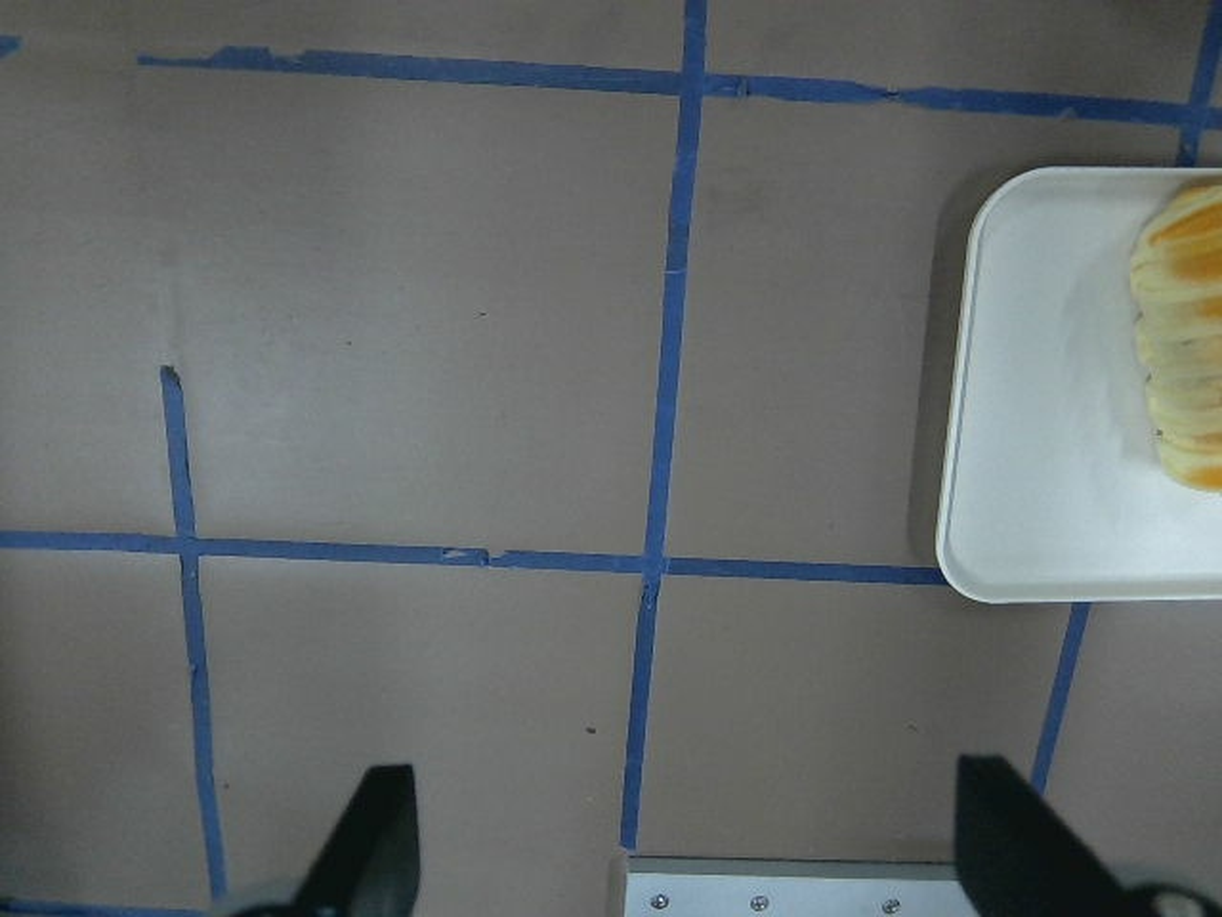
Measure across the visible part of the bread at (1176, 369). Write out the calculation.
True size: about 13.7 cm
Opposite edges: (1176, 195), (1176, 480)
Apparent size = 480 - 195 = 285 px
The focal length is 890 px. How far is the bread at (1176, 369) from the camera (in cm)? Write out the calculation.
Distance = focal length * true size / apparent size = 890 * 13.7 / 285 = 42.8 cm
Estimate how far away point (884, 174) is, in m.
0.416
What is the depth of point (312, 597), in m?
0.475
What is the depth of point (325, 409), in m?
0.444
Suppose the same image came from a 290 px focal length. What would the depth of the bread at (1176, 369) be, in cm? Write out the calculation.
Distance = focal length * true size / apparent size = 290 * 13.7 / 285 = 13.9 cm
